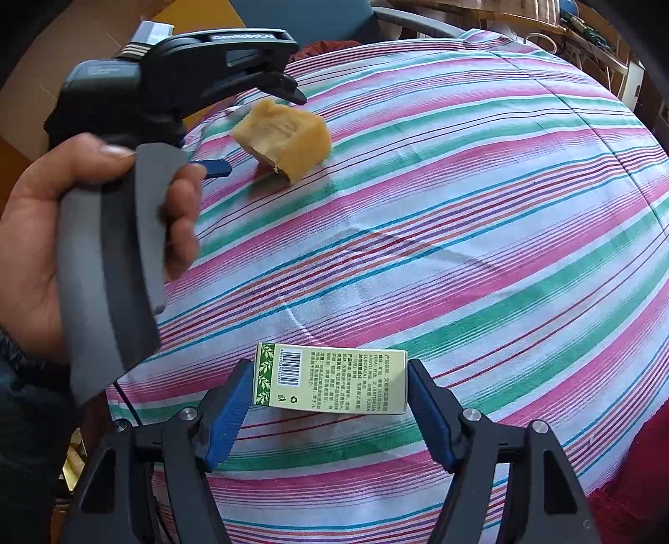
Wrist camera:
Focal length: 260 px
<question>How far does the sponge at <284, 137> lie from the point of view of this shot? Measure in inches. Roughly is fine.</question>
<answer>7 inches</answer>
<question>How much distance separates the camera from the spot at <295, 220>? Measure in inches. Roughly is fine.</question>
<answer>8 inches</answer>
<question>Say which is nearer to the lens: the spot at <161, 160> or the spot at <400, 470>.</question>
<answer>The spot at <161, 160></answer>
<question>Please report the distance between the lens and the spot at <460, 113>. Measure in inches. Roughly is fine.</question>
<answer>7 inches</answer>
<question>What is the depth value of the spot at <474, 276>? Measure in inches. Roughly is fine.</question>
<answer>5 inches</answer>
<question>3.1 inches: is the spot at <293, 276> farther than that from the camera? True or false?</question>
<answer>True</answer>
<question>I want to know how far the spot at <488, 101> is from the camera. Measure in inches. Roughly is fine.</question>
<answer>7 inches</answer>
